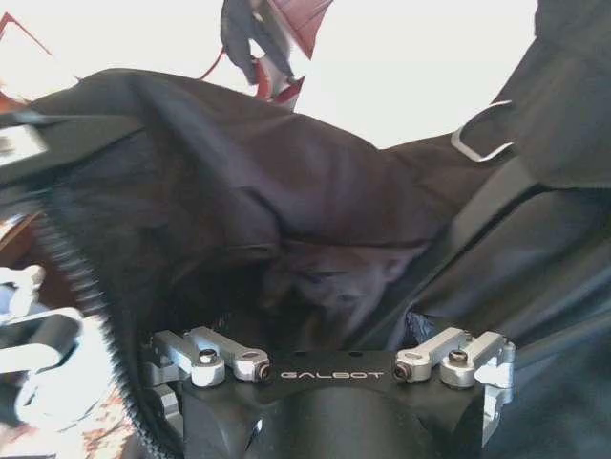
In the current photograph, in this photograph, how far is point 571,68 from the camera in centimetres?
24.9

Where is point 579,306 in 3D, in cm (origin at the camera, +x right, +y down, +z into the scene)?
(12.7, 3.4, 17.0)

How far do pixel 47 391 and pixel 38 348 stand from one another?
0.816 feet

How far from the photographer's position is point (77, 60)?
3.648m

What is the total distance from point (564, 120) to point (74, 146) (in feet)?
0.856

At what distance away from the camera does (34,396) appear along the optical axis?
1.823 metres

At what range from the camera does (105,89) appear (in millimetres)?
148

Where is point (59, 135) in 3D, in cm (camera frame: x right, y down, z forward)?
(-8.0, -3.2, 12.3)

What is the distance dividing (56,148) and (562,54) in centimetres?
31.8

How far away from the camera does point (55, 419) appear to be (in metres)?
1.793

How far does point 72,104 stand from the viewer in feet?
0.458

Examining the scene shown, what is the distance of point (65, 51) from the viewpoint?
11.815 ft

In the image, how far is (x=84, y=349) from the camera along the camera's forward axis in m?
1.901

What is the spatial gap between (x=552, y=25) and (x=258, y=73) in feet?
8.676

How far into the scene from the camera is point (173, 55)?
346.2 cm

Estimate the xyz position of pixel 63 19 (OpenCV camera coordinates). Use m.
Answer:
(-2.189, -1.950, 3.406)

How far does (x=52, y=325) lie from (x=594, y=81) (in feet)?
7.216
